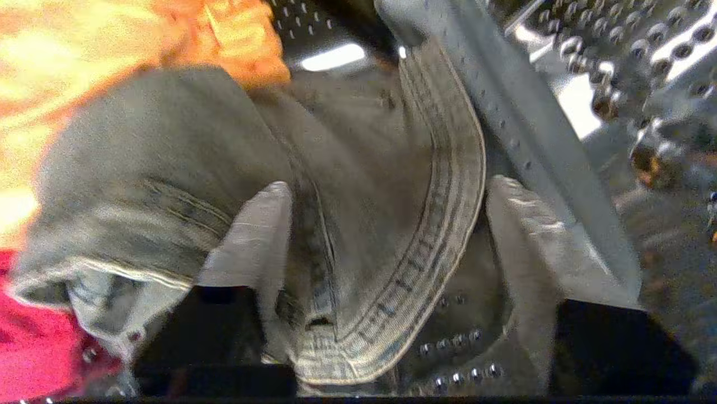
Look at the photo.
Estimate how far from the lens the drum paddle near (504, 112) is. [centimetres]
21.8 centimetres, roughly.

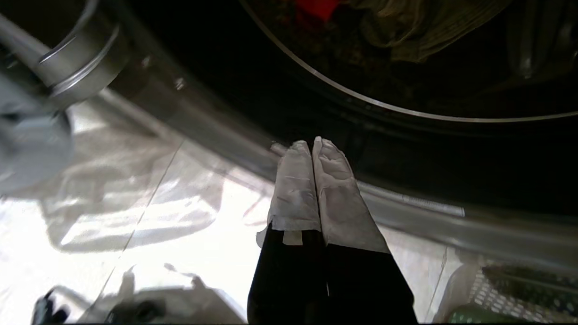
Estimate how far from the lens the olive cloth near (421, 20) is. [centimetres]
41.2 centimetres, roughly.

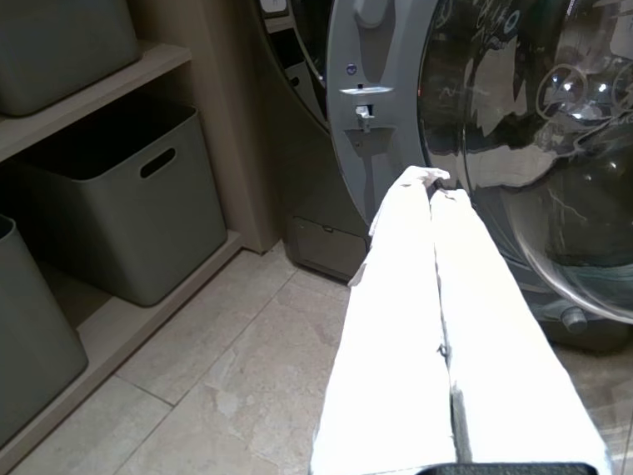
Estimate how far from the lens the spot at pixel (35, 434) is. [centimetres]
93.8 centimetres, roughly.

